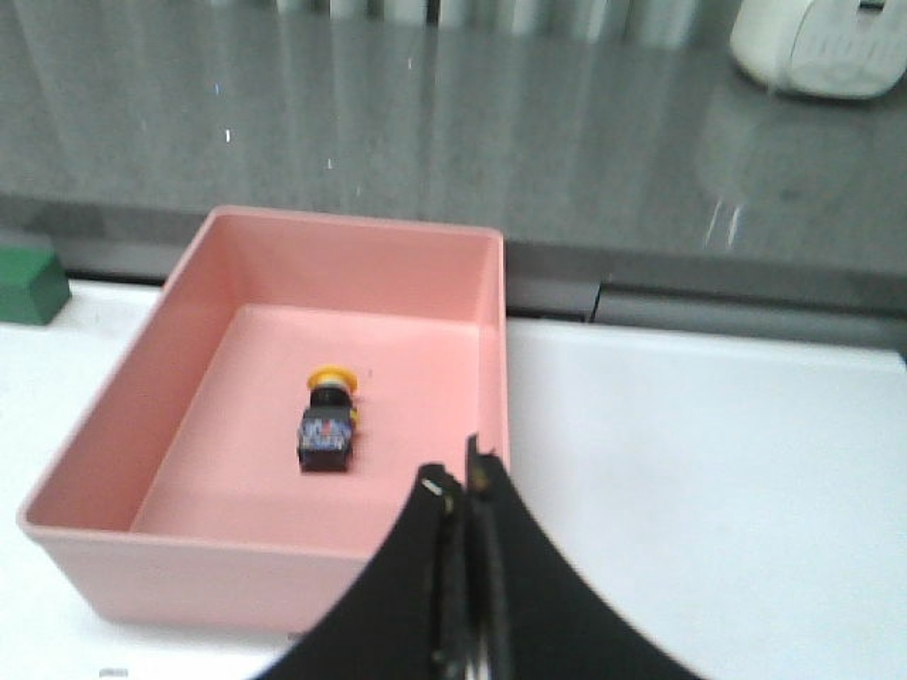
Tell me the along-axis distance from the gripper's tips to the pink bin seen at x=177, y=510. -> 11.4 inches
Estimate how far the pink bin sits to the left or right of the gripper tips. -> Left: 7.2 inches
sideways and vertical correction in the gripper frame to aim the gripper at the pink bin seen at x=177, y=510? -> Left: 7.2 inches and down: 8.1 inches
